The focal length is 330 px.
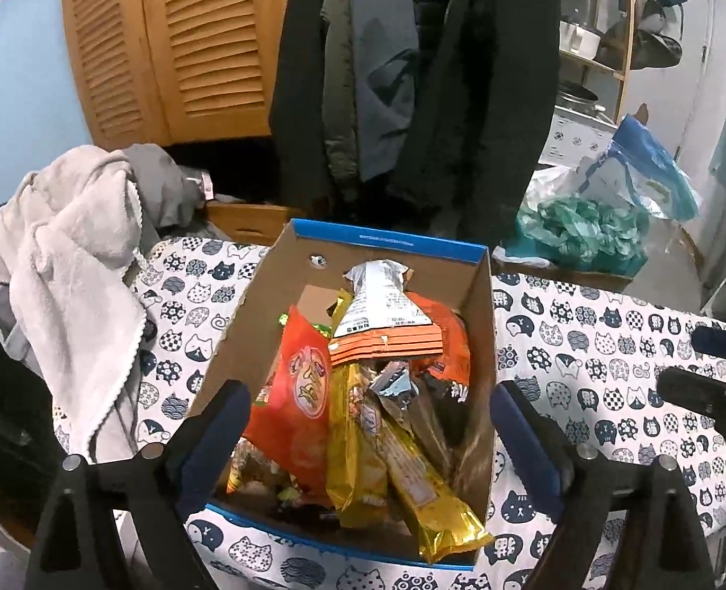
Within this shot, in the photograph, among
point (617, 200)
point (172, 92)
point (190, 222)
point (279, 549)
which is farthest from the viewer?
point (190, 222)

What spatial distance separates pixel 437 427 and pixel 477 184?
0.401 m

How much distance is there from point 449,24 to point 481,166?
0.287 meters

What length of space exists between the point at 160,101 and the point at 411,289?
794 millimetres

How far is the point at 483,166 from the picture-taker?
18.66 inches

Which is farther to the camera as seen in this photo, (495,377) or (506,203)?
(506,203)

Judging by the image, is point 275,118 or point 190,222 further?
point 190,222

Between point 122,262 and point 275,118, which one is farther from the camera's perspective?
point 275,118

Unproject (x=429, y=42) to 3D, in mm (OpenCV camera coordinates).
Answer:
(127, -491, 480)

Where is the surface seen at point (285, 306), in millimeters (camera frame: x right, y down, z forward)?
(-94, 14, 388)

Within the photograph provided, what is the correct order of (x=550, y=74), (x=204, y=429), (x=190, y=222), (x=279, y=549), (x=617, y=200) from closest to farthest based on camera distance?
(x=204, y=429), (x=279, y=549), (x=550, y=74), (x=617, y=200), (x=190, y=222)

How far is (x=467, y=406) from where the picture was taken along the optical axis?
287mm

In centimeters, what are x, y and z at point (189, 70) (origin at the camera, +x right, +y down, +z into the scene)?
(-41.1, -52.6, 54.8)

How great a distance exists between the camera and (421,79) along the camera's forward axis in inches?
20.43

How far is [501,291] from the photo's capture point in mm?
418

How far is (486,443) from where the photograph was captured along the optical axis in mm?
215

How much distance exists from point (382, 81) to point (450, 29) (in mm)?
168

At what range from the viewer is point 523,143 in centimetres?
43.7

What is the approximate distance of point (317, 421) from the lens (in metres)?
0.223

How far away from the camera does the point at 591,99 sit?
593 mm

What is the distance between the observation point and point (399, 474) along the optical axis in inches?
8.04

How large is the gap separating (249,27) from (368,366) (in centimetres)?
68.1

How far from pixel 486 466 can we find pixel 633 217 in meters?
0.552
